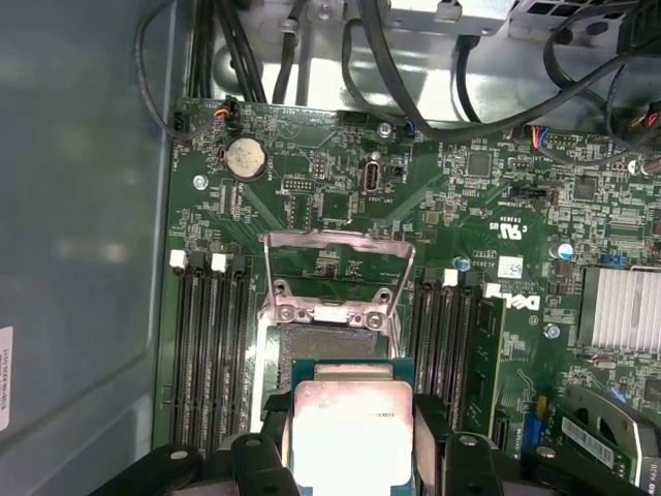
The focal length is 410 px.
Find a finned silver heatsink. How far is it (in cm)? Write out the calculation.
Pixel: (621, 312)
Endpoints: (619, 349), (624, 270)
Apparent size = sqrt((624 - 619)**2 + (349 - 270)**2) = 79 px
Real size ~ 4.1 cm
Depth = focal length * real size / apparent size = 410 * 4.1 / 79 = 21.3 cm
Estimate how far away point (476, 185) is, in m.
0.219
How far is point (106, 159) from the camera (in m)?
0.158
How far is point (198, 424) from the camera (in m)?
0.221
